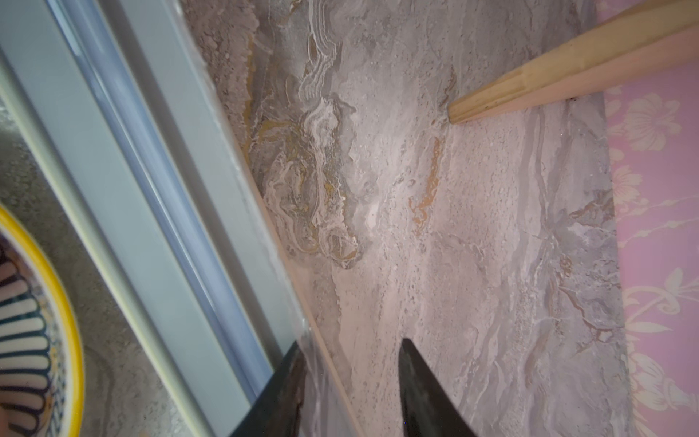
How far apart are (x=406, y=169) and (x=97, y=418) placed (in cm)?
21.8

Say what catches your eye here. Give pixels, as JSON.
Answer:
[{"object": "plastic wrap", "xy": [316, 377]}]

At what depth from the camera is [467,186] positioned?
0.20 m

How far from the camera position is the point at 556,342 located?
0.24 metres

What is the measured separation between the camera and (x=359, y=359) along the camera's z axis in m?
0.17

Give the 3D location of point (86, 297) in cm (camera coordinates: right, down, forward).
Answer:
(-12.9, 3.8, 12.0)

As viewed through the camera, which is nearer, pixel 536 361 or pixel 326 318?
pixel 326 318

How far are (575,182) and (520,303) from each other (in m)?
0.13

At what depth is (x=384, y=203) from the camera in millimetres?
174

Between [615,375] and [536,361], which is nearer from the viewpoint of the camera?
[536,361]

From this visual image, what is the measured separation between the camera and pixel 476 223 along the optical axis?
203 millimetres

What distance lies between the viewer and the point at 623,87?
0.828ft

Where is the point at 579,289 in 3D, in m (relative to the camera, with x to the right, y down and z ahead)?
(0.238, 0.073, 0.254)

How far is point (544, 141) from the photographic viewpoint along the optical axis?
227mm

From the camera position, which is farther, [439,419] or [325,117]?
[325,117]

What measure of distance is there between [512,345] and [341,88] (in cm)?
25.1

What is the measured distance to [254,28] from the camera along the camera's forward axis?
0.462 ft

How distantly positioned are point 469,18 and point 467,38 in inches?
0.60
